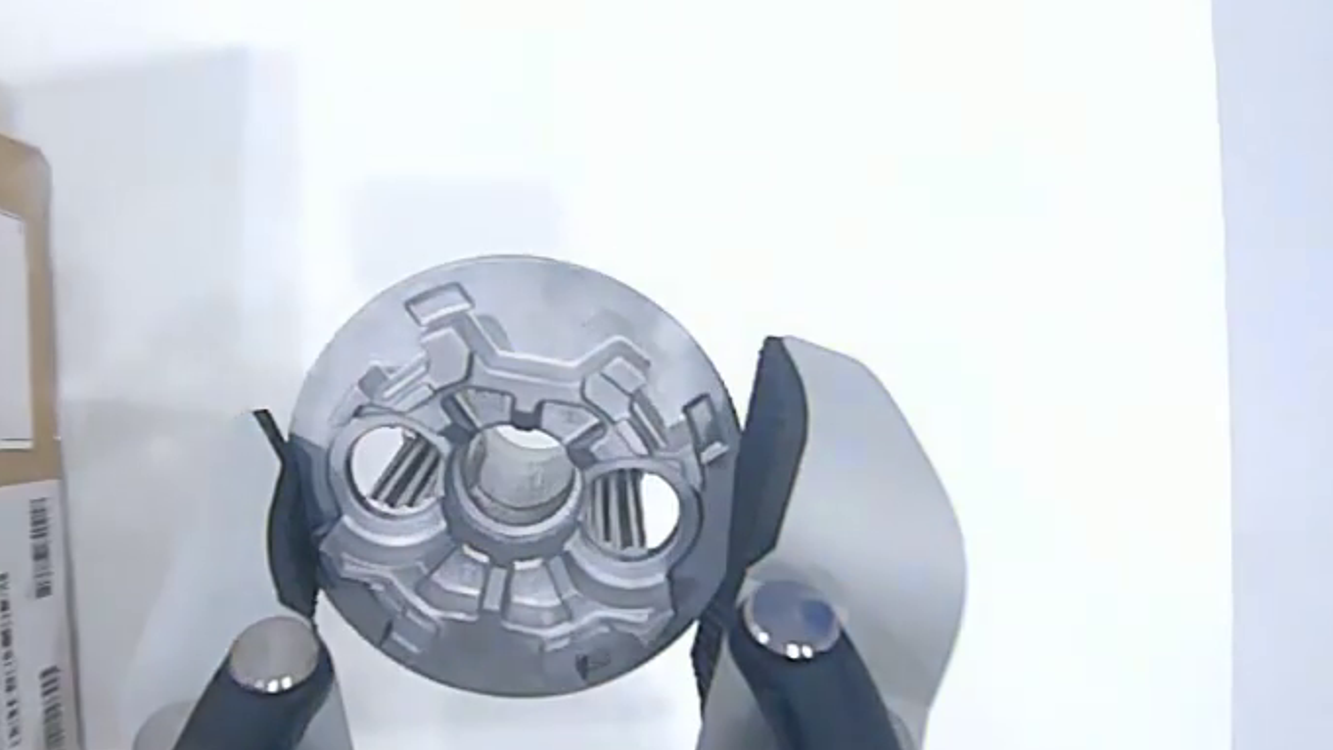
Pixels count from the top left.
> How far back from the lens is the round machined metal disc at (433,414)? Use m. Number only.
0.113
> width of the round machined metal disc at (433,414)? Use m. Number only.
0.052
